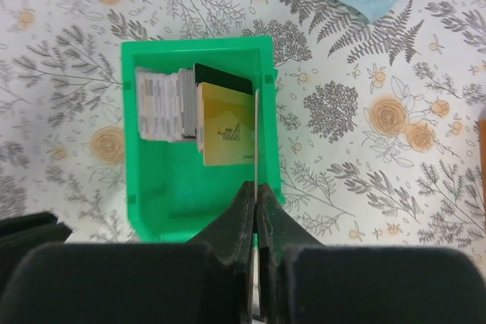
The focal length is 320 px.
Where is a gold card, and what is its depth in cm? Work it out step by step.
Location: (230, 118)
Opposite edges: (228, 103), (229, 164)
Span in pixels = √((229 - 228)² + (164 - 103)²) = 61 px
True span ≈ 5.3 cm
Distance = focal length × true span / span in pixels = 320 × 5.3 / 61 = 27.8 cm
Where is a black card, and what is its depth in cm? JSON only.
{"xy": [210, 75], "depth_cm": 26.6}
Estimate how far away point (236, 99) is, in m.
0.29
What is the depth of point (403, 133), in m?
0.34
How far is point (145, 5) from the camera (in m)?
0.33
